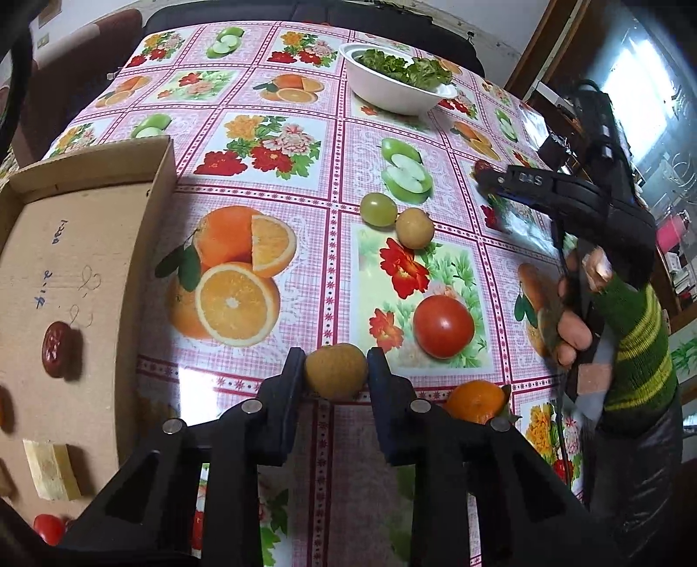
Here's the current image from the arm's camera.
- After mirroring the image top-to-bottom, which would appear higher, the green grape seen at column 378, row 209 or the tomato seen at column 444, row 326?
= the tomato
- Which edge should a side-to-side scan start from, right or left, if the tomato seen at column 444, row 326 is meant to come ahead of the brown round fruit seen at column 337, row 369?
= right
- Someone meant to say 'the left one' of the tomato seen at column 444, row 326 and the brown round fruit seen at column 337, row 369, as the camera sees them, but said 'the right one' by mistake. Which did they intend, the brown round fruit seen at column 337, row 369 or the tomato seen at column 444, row 326?
= the brown round fruit
